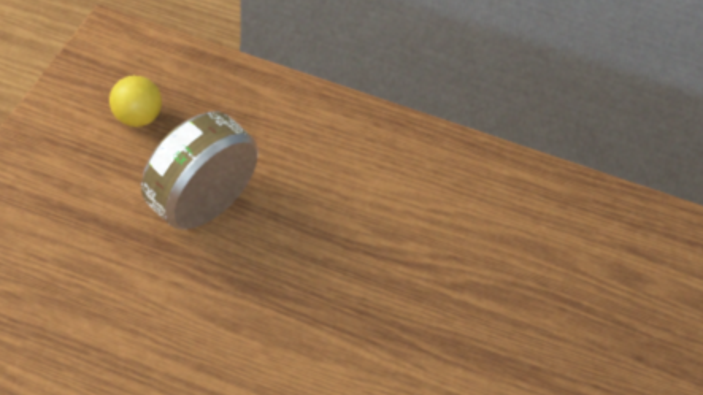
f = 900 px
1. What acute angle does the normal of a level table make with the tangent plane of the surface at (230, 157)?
0 degrees
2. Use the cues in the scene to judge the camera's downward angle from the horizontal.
54 degrees
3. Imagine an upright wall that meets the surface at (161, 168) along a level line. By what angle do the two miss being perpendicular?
49 degrees
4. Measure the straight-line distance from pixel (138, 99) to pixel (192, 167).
11.5 centimeters
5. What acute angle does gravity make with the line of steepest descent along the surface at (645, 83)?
0 degrees
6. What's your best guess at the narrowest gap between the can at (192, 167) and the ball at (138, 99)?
6.1 centimeters
